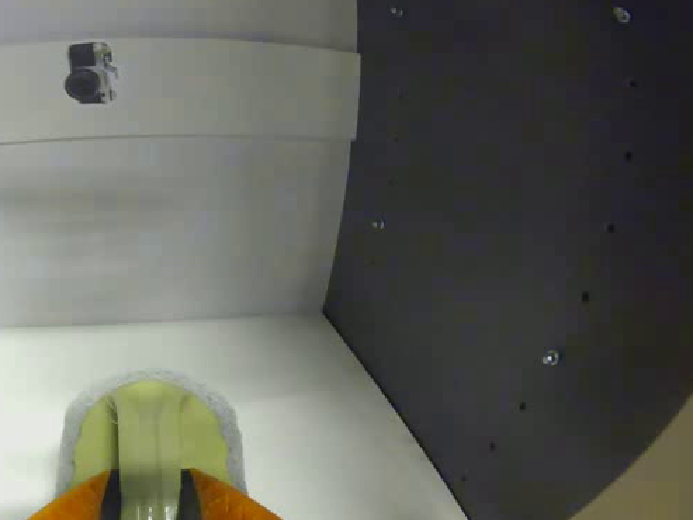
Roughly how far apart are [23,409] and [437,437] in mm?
241

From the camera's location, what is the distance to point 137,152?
25.8 centimetres

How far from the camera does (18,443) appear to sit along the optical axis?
17.7cm

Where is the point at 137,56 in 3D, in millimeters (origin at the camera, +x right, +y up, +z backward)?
(-112, 144, -232)

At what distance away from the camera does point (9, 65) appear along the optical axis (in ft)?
0.64

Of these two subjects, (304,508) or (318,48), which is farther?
(318,48)

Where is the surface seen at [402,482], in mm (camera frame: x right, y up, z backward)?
(43, -135, -230)

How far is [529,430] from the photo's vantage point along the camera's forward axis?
0.19m

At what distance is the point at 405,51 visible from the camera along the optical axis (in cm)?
25.2

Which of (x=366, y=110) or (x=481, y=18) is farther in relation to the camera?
(x=366, y=110)

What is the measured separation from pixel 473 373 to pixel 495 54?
17.4cm

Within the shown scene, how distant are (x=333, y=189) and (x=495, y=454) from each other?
227mm

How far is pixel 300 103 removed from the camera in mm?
292

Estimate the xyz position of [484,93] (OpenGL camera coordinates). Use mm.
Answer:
(75, 89, -206)

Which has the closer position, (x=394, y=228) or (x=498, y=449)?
(x=498, y=449)

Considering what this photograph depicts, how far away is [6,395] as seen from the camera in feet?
0.67

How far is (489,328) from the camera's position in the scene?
220mm

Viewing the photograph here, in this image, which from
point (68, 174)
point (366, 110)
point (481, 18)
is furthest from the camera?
point (366, 110)

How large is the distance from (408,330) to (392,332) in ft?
0.06

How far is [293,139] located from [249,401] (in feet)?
0.64

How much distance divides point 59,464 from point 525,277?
245 mm

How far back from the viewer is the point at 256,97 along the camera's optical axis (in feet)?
0.91

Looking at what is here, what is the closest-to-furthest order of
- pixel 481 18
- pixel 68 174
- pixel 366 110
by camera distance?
pixel 481 18 < pixel 68 174 < pixel 366 110
